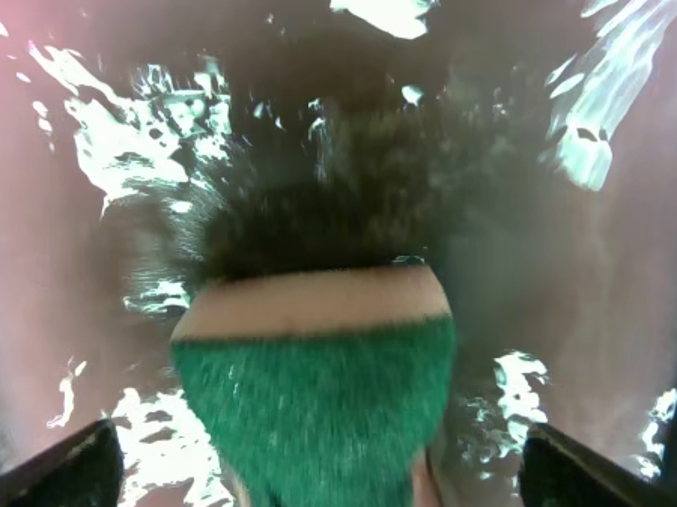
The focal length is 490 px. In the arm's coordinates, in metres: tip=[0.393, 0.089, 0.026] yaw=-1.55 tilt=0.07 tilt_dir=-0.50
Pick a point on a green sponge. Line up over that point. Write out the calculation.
Green sponge: at (316, 414)
Spot straight below the gripper: (318, 447)
Gap right in the image ≈ 0.000 m
Gap up in the image ≈ 0.011 m
Image right, in the arm's axes = (cos(yaw), sin(yaw)) = (cos(-1.55), sin(-1.55)) = (0.021, -1.000)
Image up, in the arm's axes = (-sin(yaw), cos(yaw)) = (1.000, 0.021)
Move = gap right × image right + gap up × image up = 0.000 × (0.021, -1.000) + 0.011 × (1.000, 0.021) = (0.011, 0.000) m
Goal = tip + move = (0.393, 0.089) + (0.011, 0.000) = (0.404, 0.089) m
Length of the move = √(0.011² + 0.000²) = 0.011 m
Lined up already (within 0.02 m)? 0.011 < 0.02, so yes
